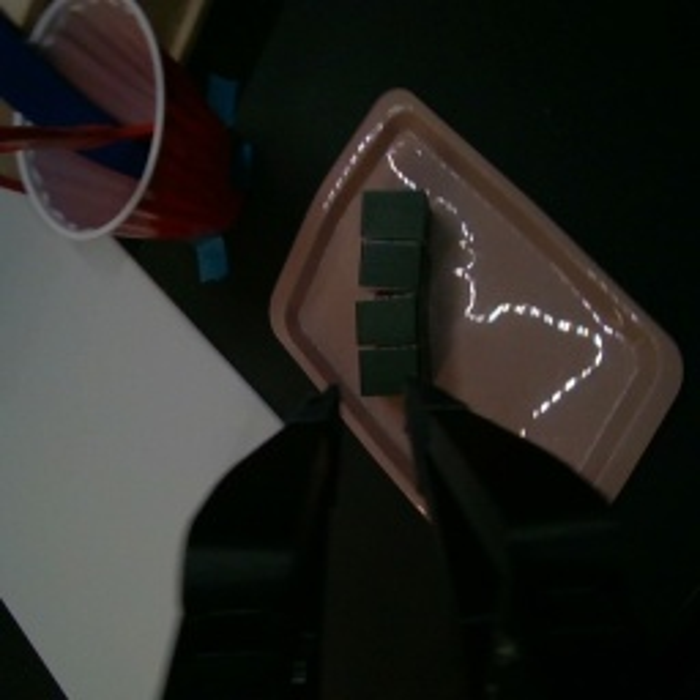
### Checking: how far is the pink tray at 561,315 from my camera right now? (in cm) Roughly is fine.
25 cm

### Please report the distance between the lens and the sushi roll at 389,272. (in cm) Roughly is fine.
25 cm

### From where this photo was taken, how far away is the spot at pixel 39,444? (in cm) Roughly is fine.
37 cm

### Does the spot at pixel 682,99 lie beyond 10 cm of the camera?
yes

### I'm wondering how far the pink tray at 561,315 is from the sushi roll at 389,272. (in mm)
103 mm

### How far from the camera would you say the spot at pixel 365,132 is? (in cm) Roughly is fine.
27 cm

